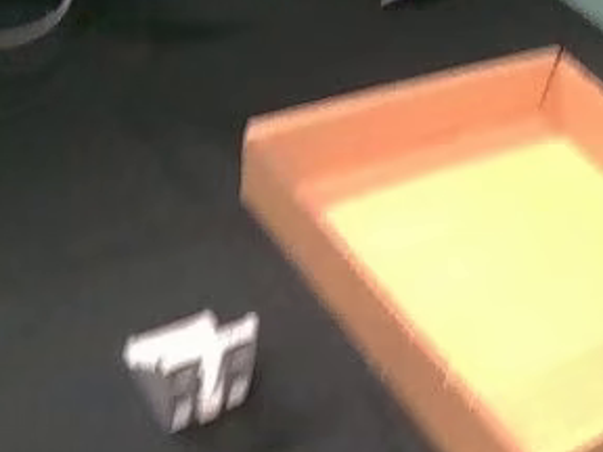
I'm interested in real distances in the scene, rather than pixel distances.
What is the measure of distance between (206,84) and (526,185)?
0.600 feet

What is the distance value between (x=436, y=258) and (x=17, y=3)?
0.289 metres

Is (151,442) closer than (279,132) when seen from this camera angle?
Yes

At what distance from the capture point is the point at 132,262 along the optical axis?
36.1 centimetres

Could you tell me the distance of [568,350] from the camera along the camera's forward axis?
1.155 ft

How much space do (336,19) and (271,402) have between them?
296mm

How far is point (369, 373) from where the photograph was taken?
0.332 metres

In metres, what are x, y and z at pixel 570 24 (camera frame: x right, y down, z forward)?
(0.192, -0.144, 0.574)

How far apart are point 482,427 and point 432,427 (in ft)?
0.110

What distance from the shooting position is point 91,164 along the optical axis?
0.404 m

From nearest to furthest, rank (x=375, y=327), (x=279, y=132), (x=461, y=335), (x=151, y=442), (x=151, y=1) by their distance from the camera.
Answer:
(x=151, y=442) → (x=375, y=327) → (x=461, y=335) → (x=279, y=132) → (x=151, y=1)

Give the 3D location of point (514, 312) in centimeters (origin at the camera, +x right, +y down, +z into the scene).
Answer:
(9.6, 3.9, 36.4)

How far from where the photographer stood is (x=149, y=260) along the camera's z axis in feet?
1.193

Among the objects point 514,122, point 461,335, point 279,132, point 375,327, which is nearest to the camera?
point 375,327

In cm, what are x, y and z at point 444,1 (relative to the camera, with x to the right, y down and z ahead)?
(10.1, -15.7, 57.1)

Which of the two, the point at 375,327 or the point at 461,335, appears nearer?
the point at 375,327

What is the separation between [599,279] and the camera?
1.270 feet

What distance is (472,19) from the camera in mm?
558

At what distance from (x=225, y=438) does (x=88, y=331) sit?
2.83 inches

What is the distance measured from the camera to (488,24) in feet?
1.824

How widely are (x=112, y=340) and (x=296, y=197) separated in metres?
0.094

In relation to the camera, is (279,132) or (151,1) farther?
(151,1)

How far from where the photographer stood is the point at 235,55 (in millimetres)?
486
